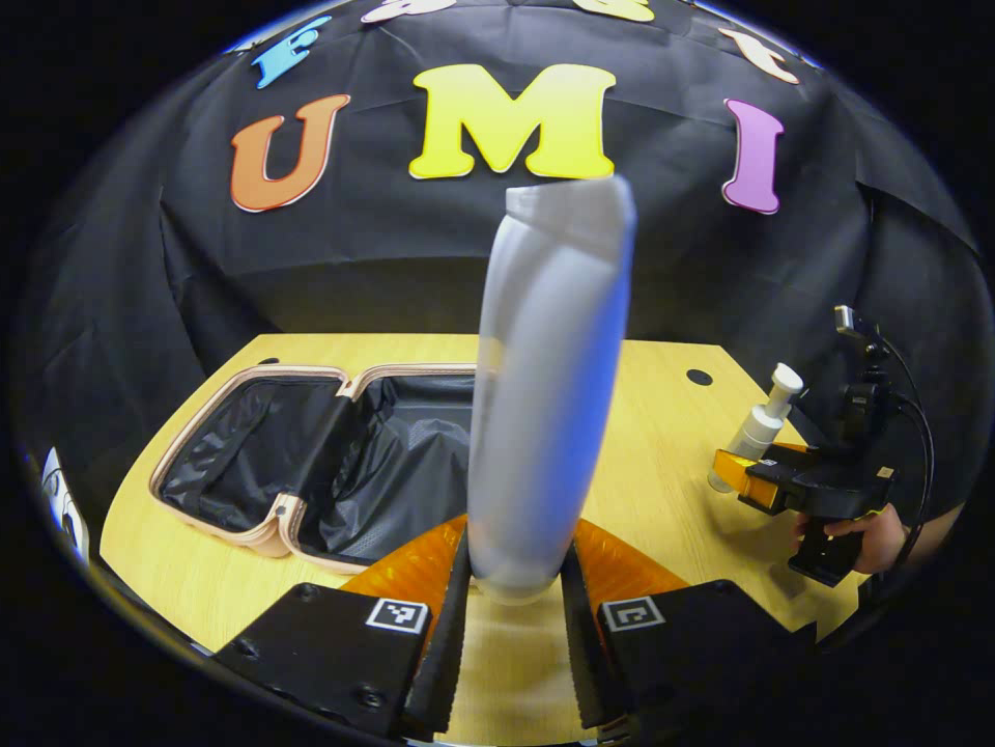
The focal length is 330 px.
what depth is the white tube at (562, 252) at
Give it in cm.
About 6.3 centimeters.
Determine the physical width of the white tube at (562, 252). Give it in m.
About 0.033 meters.
